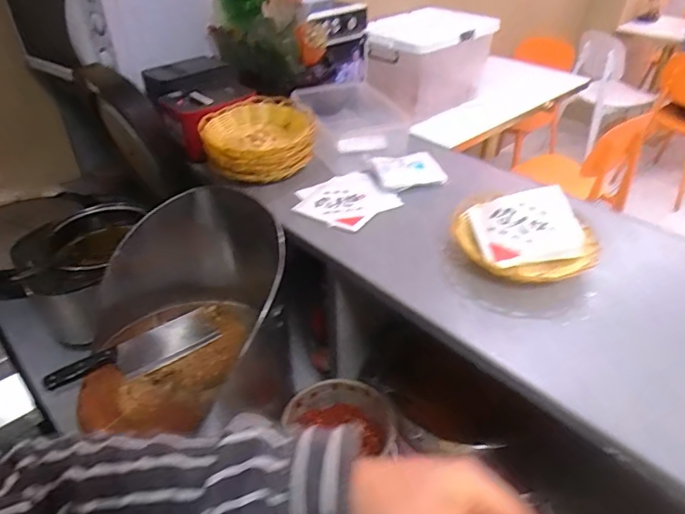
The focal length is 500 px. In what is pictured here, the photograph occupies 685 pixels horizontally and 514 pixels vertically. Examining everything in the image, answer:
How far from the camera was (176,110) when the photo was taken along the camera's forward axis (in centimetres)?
84.7

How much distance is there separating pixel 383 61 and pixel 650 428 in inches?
50.37

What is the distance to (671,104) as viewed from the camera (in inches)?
85.38

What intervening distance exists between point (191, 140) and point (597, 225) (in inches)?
25.80

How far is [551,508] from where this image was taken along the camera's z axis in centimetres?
66.1

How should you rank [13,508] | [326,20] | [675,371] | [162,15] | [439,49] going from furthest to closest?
[439,49] > [326,20] > [162,15] > [675,371] > [13,508]

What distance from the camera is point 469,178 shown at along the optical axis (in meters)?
0.814

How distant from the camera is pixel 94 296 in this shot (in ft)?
2.834

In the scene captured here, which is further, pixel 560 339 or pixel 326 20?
pixel 326 20

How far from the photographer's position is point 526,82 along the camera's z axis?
184.7 centimetres

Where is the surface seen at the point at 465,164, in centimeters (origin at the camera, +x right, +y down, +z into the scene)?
(21.0, -15.7, 85.8)

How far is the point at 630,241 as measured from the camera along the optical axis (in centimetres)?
70.4

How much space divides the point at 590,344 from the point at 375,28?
114.0 centimetres

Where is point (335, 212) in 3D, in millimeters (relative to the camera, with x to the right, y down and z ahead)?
(-10, -68, 781)

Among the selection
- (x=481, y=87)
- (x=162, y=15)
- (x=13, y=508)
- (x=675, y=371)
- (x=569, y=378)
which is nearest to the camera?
(x=13, y=508)

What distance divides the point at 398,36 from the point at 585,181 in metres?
0.836

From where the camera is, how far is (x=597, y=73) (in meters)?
2.249

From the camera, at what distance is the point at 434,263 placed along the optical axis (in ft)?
2.245

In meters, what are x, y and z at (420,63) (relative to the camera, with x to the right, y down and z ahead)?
(0.254, -0.628, 1.638)

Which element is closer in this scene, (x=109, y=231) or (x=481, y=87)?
(x=109, y=231)

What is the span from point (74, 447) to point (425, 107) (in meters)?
1.658

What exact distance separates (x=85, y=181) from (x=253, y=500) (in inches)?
50.28

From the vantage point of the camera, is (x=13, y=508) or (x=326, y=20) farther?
(x=326, y=20)
